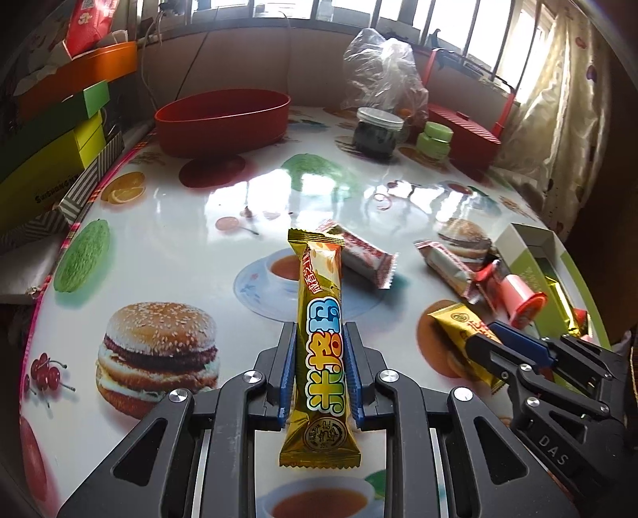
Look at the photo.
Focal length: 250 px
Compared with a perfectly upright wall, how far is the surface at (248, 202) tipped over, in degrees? 90 degrees
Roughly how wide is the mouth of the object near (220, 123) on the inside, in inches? 8.0 inches
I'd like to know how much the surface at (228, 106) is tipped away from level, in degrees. 76 degrees
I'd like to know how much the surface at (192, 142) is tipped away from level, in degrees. 89 degrees
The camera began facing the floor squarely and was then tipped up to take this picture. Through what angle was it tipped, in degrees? 41 degrees
